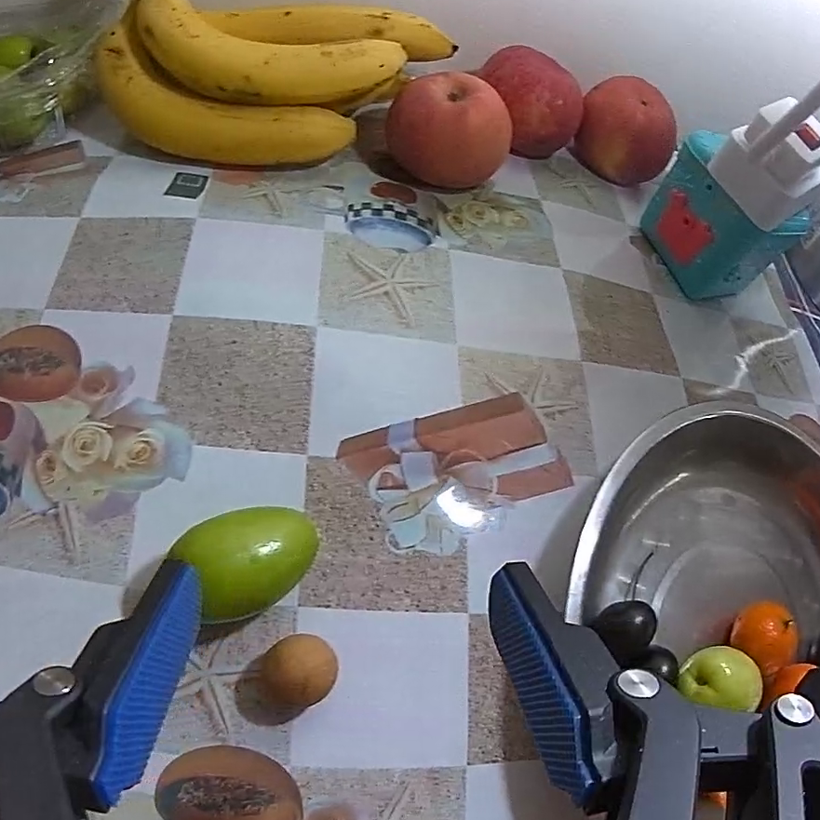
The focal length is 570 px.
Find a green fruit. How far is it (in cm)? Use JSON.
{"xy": [254, 554], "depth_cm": 18.3}
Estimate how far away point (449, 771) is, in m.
0.18
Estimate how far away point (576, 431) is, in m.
0.25
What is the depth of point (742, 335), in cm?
30.5
